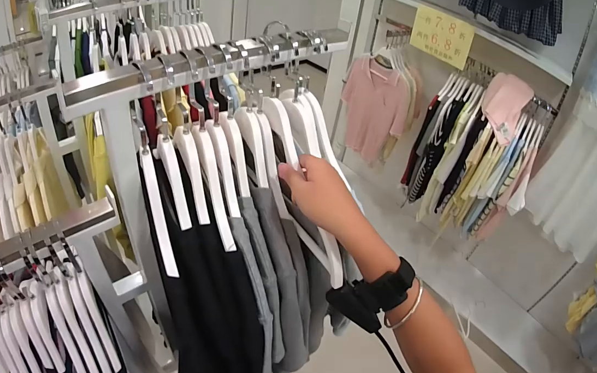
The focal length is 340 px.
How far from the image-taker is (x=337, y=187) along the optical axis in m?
0.351

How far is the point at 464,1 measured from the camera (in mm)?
1097

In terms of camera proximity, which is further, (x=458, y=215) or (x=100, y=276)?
(x=458, y=215)

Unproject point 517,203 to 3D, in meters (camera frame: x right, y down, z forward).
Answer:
(0.915, 0.080, 1.196)

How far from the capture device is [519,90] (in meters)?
1.138

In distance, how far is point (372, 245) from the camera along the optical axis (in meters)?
0.328

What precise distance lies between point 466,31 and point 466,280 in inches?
53.79

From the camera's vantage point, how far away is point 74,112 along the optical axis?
240 mm

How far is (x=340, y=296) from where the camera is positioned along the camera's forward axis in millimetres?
354

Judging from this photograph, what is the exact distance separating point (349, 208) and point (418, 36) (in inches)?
54.36

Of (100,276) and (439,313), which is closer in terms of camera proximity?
(439,313)

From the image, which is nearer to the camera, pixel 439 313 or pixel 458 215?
pixel 439 313

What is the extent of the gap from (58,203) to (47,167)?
0.300ft

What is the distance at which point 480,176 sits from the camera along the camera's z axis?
1310 millimetres

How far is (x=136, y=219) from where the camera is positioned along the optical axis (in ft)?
1.215

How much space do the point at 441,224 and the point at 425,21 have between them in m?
1.019

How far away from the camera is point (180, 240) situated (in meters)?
0.344

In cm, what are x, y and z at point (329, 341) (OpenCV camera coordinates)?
(13.2, 59.7, 121.1)

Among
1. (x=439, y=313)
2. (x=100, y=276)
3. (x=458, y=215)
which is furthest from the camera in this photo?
(x=458, y=215)

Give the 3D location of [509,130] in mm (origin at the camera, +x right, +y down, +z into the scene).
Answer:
(885, -216, 1194)

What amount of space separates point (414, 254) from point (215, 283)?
1.879 metres

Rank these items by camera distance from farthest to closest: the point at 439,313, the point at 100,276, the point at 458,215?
the point at 458,215 > the point at 100,276 > the point at 439,313

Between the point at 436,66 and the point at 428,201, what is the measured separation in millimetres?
760
